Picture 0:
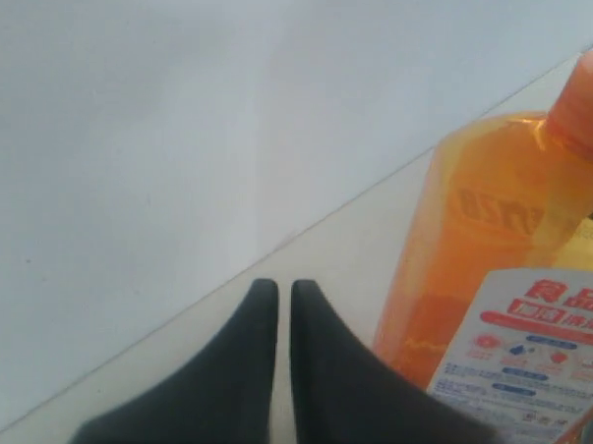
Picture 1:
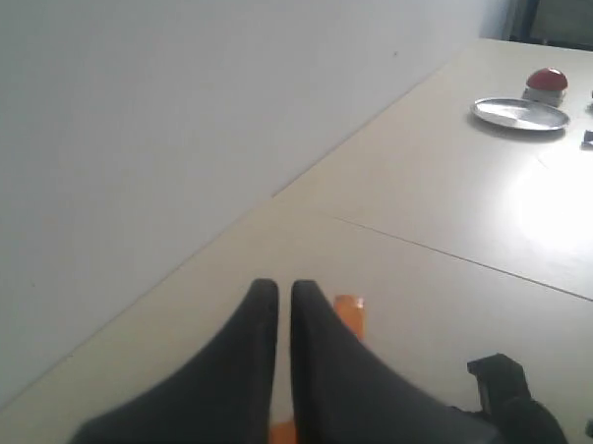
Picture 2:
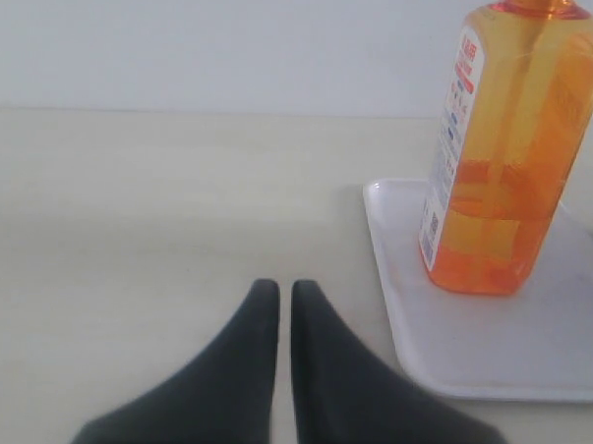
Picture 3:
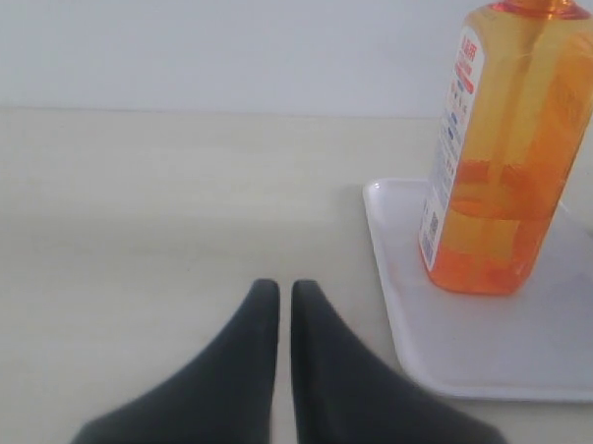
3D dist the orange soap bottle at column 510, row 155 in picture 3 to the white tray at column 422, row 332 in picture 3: 138 mm
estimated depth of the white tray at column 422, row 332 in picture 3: 357 mm
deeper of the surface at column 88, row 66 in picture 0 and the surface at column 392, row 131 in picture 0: The surface at column 392, row 131 in picture 0
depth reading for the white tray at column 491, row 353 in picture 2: 344 mm
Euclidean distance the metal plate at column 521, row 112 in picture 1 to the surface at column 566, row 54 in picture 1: 540 mm
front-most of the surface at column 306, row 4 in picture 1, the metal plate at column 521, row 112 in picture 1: The surface at column 306, row 4 in picture 1
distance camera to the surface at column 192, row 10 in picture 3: 560 mm
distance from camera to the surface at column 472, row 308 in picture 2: 378 mm
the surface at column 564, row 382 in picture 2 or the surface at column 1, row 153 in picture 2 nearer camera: The surface at column 564, row 382 in picture 2
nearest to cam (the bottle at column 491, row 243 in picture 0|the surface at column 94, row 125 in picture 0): The bottle at column 491, row 243 in picture 0
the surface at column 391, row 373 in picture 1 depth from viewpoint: 73 mm
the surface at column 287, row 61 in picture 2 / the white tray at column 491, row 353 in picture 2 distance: 415 mm
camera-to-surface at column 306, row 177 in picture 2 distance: 528 mm
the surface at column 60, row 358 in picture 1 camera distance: 470 mm
